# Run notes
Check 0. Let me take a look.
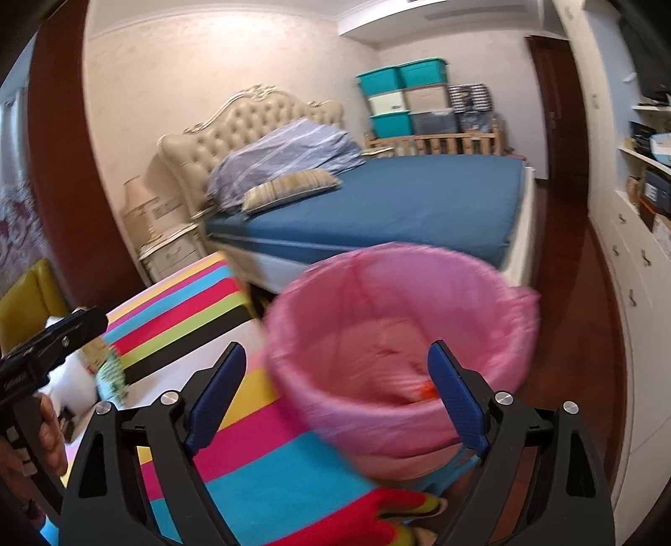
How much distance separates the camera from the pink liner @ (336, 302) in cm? around 31.7 centimeters
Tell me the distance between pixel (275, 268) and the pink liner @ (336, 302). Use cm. around 98.6 centimeters
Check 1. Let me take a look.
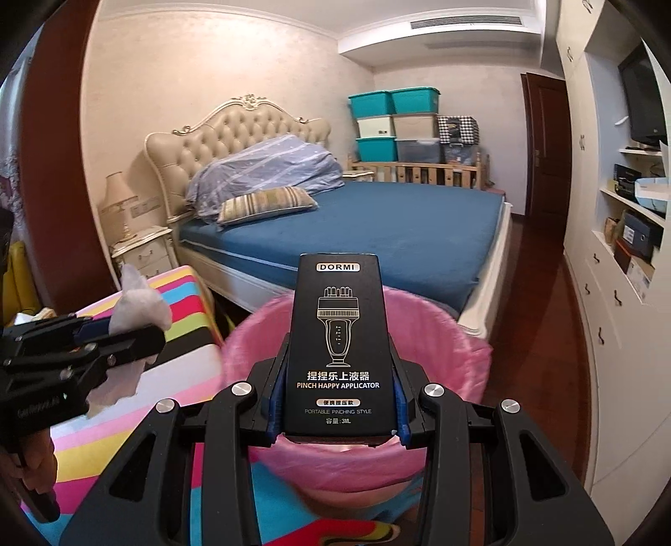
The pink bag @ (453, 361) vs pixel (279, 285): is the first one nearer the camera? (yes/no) yes
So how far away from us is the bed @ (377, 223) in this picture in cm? around 106.2 centimeters
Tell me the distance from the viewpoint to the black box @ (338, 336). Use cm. around 8.9 centimeters
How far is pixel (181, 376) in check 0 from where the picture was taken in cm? around 23.5 centimeters
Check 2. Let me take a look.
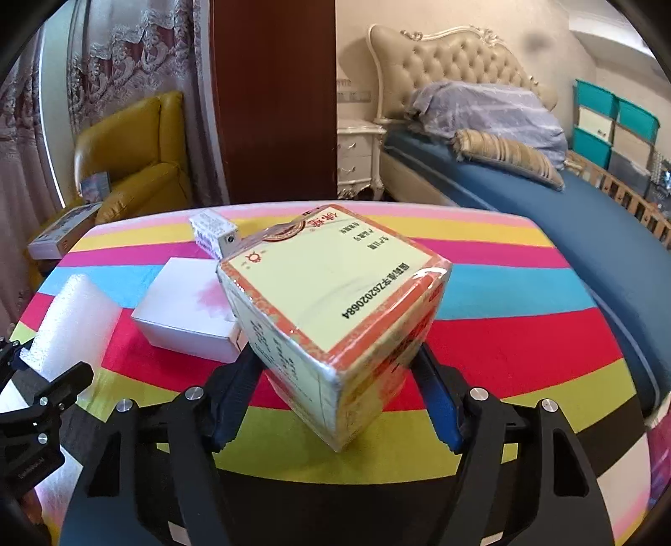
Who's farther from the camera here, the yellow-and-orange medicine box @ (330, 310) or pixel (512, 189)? pixel (512, 189)
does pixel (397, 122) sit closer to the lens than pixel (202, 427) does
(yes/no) no
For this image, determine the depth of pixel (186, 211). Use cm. around 33.2 centimeters
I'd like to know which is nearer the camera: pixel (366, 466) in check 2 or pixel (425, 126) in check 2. pixel (366, 466) in check 2
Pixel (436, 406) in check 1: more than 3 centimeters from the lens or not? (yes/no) yes
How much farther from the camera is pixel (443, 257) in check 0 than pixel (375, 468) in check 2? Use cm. 18.3 centimeters
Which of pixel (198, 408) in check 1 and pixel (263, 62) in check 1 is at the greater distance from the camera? pixel (263, 62) in check 1
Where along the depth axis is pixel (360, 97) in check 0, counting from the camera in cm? around 285.7 centimeters
